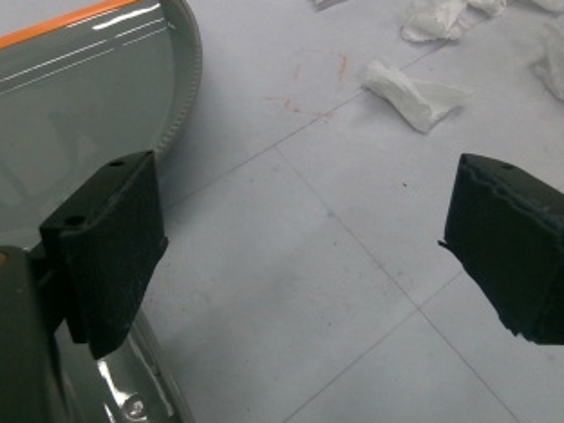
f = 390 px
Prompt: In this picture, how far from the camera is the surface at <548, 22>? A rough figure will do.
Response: 215 millimeters or so.

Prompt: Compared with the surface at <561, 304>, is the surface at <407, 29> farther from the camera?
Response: yes

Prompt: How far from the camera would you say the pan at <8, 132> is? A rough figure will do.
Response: 183 millimeters, roughly.

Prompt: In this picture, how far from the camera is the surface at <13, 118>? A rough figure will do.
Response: The depth is 187 millimeters.

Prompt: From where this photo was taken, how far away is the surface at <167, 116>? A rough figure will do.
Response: The surface at <167, 116> sits about 187 millimeters away.

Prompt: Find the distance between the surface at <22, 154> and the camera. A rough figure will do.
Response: The surface at <22, 154> sits about 178 millimeters away.

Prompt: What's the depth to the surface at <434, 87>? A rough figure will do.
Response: About 188 millimeters.

